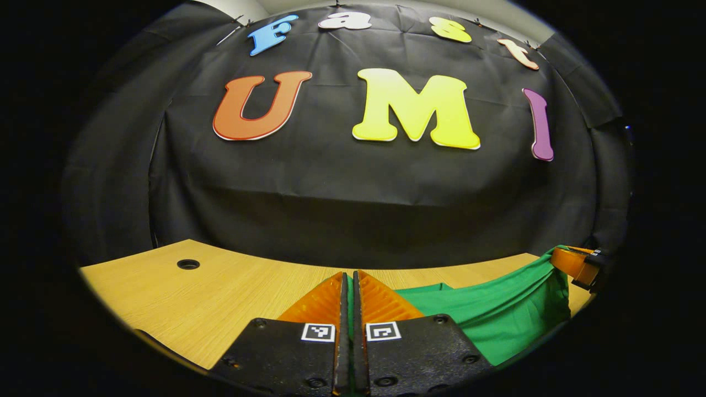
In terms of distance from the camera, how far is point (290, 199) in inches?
16.30

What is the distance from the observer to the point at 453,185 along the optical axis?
0.413 meters

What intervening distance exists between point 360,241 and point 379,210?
0.331 feet

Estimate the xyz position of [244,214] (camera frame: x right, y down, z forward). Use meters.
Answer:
(-0.296, 0.042, 0.416)

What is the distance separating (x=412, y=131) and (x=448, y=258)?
41.0 centimetres

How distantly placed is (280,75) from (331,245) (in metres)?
0.602

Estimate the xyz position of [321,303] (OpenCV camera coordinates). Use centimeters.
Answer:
(-2.1, 7.6, 9.6)

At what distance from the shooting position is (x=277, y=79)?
1.263ft

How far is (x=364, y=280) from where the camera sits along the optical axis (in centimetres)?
13.0

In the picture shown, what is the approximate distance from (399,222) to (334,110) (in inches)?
14.53

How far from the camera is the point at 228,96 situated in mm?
368

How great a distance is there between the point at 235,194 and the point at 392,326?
19.06 inches

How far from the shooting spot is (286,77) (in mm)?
387

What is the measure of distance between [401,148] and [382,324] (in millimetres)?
424

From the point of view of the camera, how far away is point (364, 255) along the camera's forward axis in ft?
1.422

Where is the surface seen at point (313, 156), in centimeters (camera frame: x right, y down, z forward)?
(-9.7, -12.2, 40.9)

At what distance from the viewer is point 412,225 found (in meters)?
0.427

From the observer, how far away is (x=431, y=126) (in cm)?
40.6
